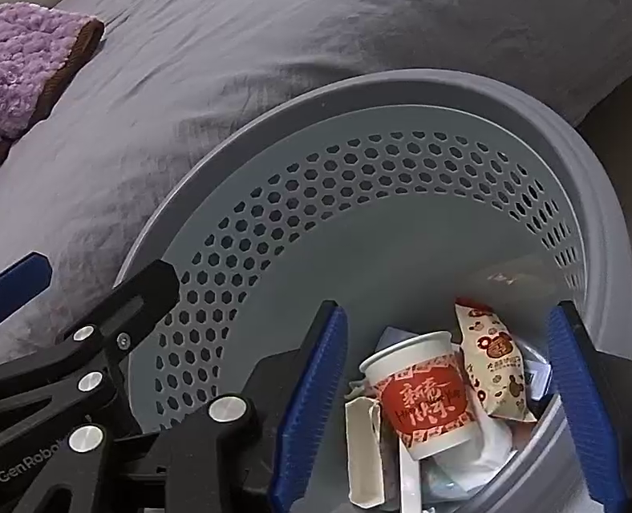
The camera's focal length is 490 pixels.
How far into the scene is the spot at (x=100, y=79), counting from the camera? Use mm.
Answer:
Around 511 mm.
I'd like the distance from the camera to the spot at (x=384, y=293). Use mm.
Answer:
Around 395 mm.
The spot at (x=123, y=78) or the spot at (x=509, y=287), farther from camera?
Answer:
The spot at (x=123, y=78).
What's the range from the camera to the spot at (x=145, y=46)? Use mm.
Answer:
Around 486 mm.
Depth estimate for the spot at (x=486, y=205), please. Use mm.
Answer:
Around 284 mm.
